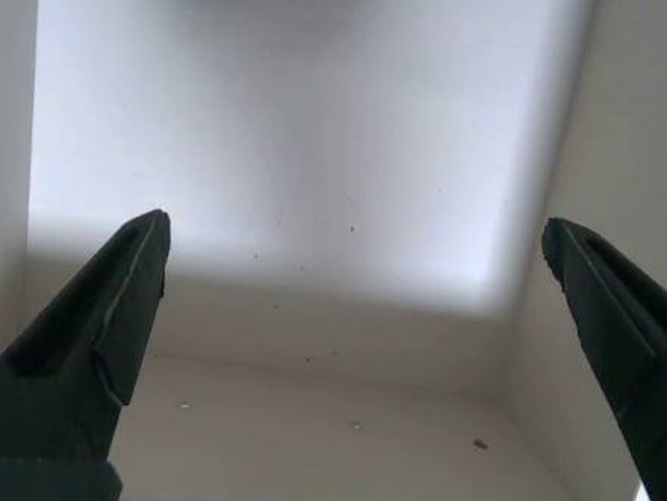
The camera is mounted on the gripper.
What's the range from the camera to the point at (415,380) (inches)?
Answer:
Depth: 13.4 inches.
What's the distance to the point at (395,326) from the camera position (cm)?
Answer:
Maybe 32.6 centimeters.
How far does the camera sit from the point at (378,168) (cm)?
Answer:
About 29.6 centimeters from the camera.
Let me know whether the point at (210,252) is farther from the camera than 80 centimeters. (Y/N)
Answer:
N
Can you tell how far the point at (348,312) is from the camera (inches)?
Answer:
12.7 inches, roughly.
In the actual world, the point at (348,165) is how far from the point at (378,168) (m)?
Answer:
It's about 0.018 meters.
